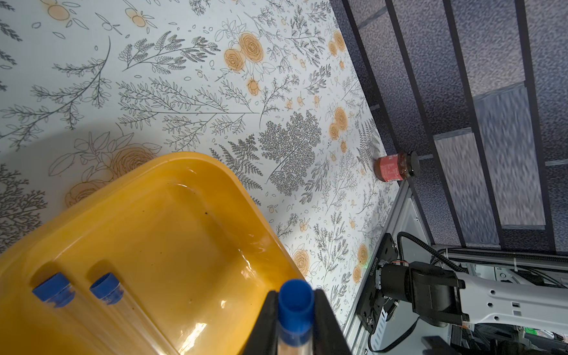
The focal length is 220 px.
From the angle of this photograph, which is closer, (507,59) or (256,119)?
(256,119)

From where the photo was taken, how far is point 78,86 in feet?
0.613

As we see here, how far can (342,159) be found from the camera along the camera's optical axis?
43.0 cm

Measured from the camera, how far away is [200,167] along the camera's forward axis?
0.194 m

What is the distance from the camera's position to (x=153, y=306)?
0.657 ft

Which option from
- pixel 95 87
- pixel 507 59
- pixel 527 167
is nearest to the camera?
pixel 95 87

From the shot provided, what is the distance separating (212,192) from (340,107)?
1.083 ft

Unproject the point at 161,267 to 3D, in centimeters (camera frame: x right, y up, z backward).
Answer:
(-11.4, -7.9, -20.9)

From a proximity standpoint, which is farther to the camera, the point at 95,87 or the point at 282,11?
the point at 282,11

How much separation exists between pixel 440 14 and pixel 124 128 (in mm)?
564

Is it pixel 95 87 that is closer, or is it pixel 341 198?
pixel 95 87

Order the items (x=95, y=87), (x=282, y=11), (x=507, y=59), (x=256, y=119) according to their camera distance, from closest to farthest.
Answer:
1. (x=95, y=87)
2. (x=256, y=119)
3. (x=282, y=11)
4. (x=507, y=59)

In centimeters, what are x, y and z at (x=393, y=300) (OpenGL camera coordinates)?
(23.3, -24.4, -45.3)

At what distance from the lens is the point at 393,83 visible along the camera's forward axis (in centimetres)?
52.7

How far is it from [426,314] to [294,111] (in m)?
0.390

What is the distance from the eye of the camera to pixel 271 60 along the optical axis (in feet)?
1.099

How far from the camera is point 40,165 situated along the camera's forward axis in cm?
16.9

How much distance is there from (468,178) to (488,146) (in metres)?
0.093

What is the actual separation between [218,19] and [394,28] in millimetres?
398

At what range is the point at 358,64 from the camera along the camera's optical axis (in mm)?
548

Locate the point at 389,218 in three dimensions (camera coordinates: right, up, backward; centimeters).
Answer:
(26.7, -9.7, -54.0)

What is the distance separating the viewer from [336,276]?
0.377m

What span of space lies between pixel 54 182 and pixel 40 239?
72 mm
